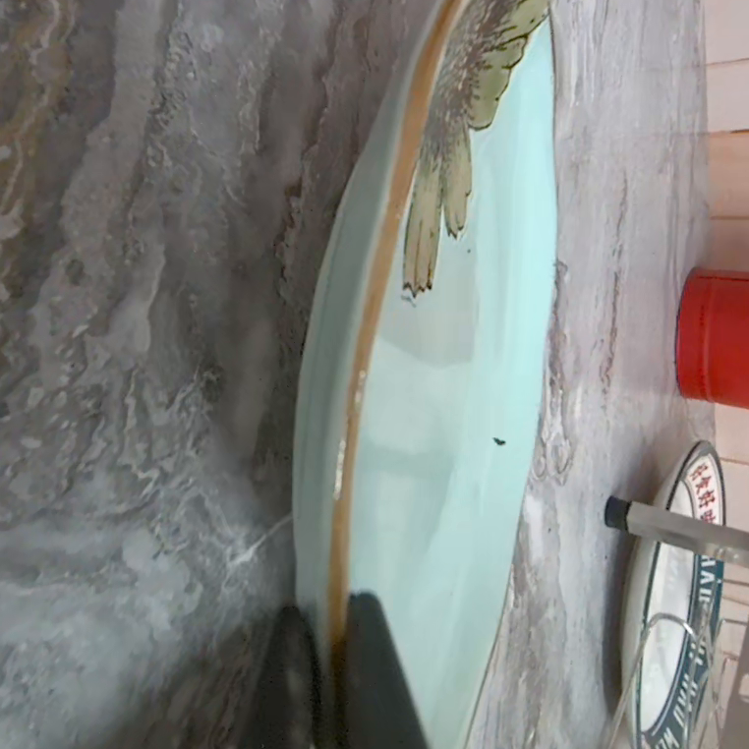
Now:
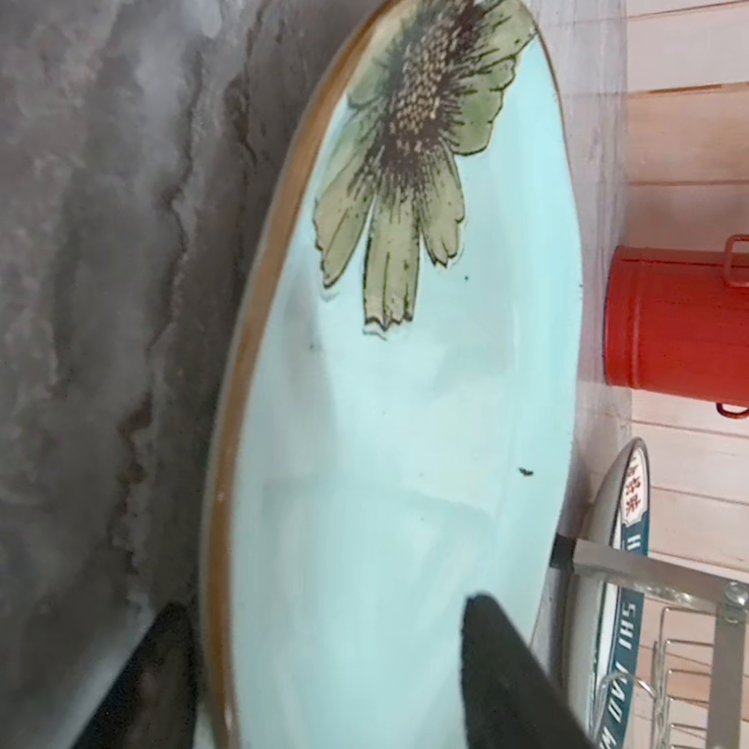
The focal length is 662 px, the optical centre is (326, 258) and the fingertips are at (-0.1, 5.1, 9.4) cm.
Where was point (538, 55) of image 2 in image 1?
[545, 37]
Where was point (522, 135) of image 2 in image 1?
[520, 113]
